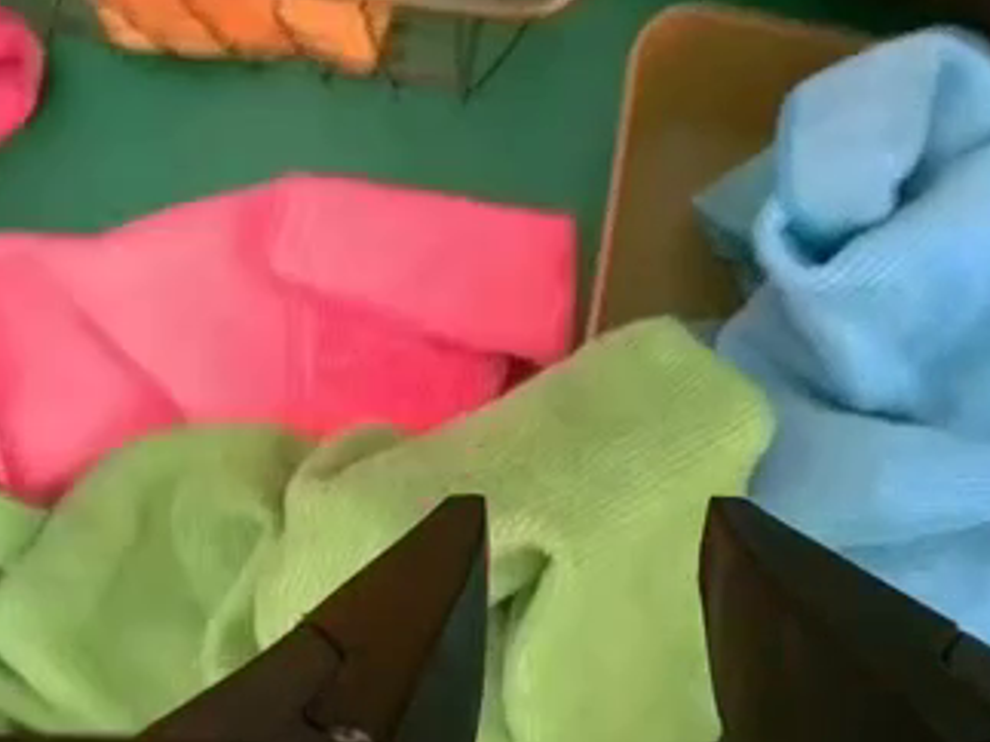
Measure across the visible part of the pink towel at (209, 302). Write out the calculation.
Real span ≈ 7.5 cm
Edge pixels: (190, 202), (233, 422)
Apparent span = √((233 - 190)² + (422 - 202)²) = 224 px
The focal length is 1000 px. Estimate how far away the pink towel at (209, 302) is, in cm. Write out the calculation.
Distance from the camera = focal length × real span / apparent span = 1000 × 7.5 / 224 = 33.5 cm
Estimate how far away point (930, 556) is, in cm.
25.9
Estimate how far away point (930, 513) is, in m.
0.252
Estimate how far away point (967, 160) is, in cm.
26.9
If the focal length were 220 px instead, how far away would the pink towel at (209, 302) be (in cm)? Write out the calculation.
Distance from the camera = focal length × real span / apparent span = 220 × 7.5 / 224 = 7.4 cm
